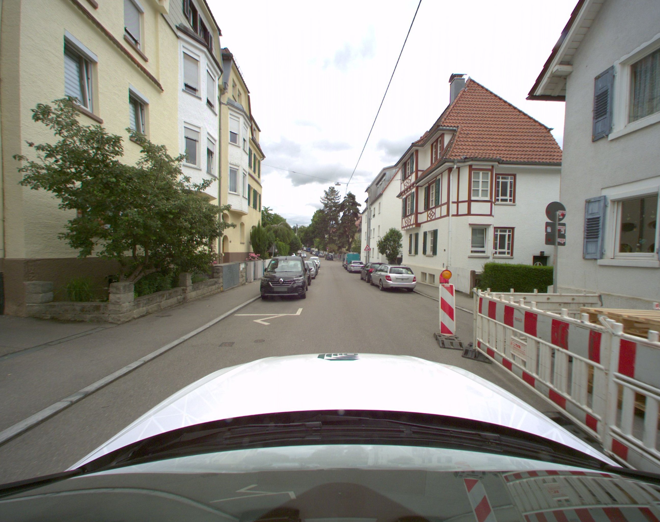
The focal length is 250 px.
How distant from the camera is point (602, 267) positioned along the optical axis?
6.03m

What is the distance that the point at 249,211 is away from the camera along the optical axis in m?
21.0

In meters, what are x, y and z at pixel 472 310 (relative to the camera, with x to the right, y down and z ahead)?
(2.36, 0.86, 4.23)

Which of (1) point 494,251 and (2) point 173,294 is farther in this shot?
(1) point 494,251

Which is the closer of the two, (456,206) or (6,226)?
(6,226)

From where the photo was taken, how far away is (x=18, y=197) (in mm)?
5406

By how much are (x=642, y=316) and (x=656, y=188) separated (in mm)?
4707

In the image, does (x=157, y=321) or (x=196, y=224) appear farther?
(x=196, y=224)

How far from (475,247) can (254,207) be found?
695 inches

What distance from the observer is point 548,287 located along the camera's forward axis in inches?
288

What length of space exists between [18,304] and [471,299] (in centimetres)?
941

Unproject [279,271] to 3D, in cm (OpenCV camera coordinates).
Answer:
(-228, 50, 1020)

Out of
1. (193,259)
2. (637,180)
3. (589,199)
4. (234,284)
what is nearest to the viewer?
(637,180)

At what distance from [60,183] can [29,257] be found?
215 cm

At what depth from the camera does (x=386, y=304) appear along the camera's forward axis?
9.08m

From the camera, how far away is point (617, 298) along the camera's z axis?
18.4 ft

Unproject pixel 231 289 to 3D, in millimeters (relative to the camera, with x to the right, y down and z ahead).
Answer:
(-5006, 1420, 11982)

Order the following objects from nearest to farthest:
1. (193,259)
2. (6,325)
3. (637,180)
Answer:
(6,325) < (637,180) < (193,259)

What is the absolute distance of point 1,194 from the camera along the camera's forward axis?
5330 mm

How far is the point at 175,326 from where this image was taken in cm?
558

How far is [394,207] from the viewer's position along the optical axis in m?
29.1

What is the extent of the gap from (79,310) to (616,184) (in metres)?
12.7

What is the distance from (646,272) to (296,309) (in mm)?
8318
